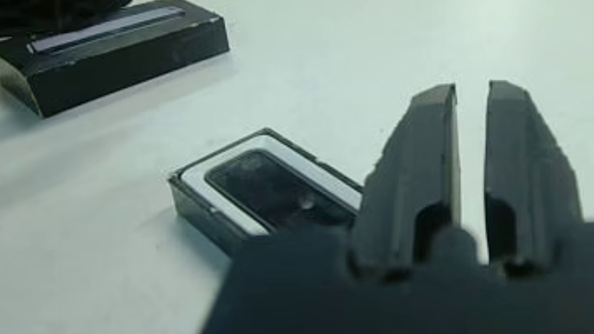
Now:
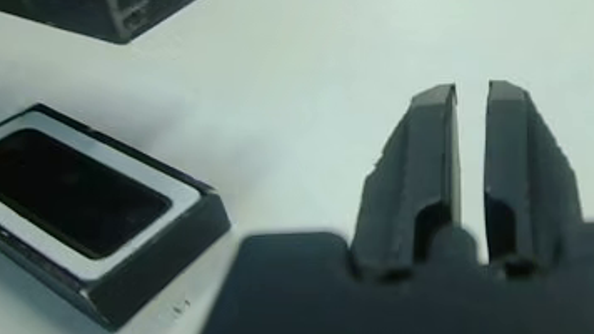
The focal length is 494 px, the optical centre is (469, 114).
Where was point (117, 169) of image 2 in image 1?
[343, 200]
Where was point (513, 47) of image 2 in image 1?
out of view
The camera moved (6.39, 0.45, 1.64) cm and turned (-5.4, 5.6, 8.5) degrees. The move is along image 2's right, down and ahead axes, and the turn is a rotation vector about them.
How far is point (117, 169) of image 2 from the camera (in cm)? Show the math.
Same point in image 1: (343, 200)
Lens distortion: small
Without the rotation = (343, 200) rotated by (5.4, -5.6, -8.5) degrees = (303, 176)
Shift in x = 303 - 117 = 186 px
Pixels from centre = 303 - 469 = -166 px
Depth = (focal length * move right - pixels from centre * move ahead) / shift = (494 * 6.39 - (-166) * 1.64) / 186 = (3156.66 - (-272.24)) / 186 = 3428.9 / 186 = 18.4 cm
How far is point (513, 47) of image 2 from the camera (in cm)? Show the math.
Same point in image 1: out of view, so can't triangulate
Depth by eye ~ 31.0 cm
